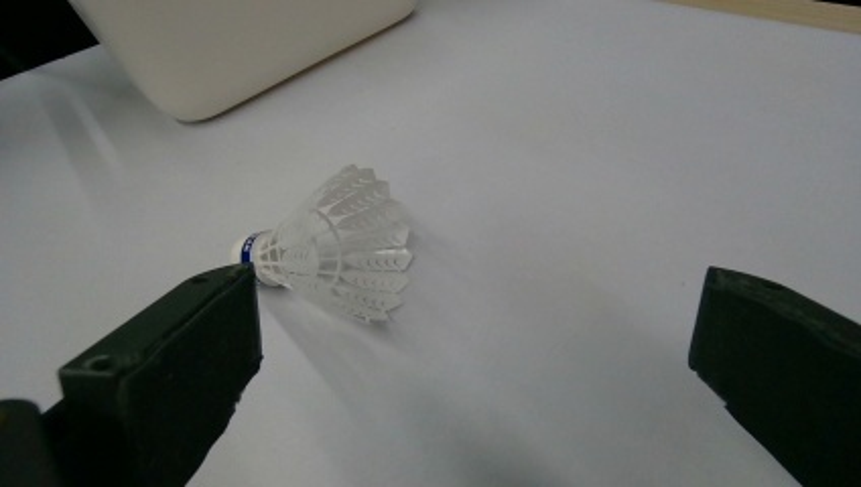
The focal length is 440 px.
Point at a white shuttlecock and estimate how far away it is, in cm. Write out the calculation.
Pixel: (334, 254)
Edge pixels: (301, 208), (378, 320)
Span in the image = sqrt((378 - 301)**2 + (320 - 208)**2) = 136 px
Actual span ~ 5.3 cm
Depth = focal length * actual span / span in the image = 440 * 5.3 / 136 = 17.1 cm
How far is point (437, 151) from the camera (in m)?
0.26
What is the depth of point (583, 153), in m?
0.23
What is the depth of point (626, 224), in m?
0.20
